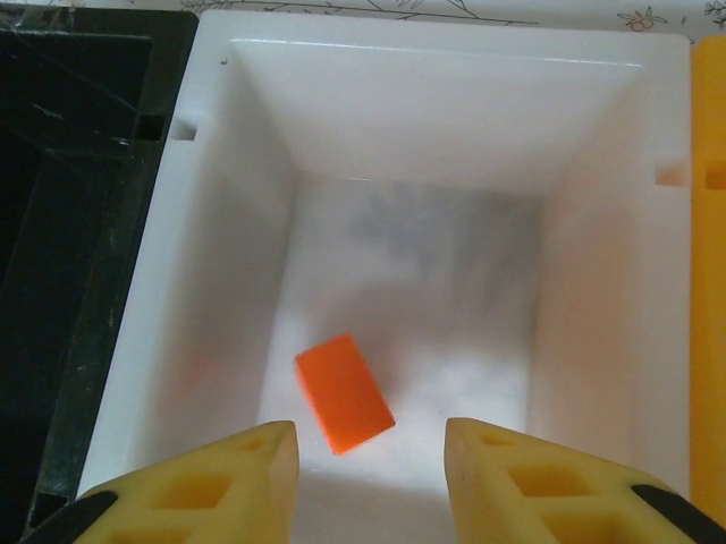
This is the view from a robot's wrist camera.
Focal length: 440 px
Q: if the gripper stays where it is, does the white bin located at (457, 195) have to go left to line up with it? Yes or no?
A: Yes
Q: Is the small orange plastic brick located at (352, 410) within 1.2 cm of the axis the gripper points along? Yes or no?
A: No
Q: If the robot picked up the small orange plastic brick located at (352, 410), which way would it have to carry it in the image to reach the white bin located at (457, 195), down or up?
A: Up
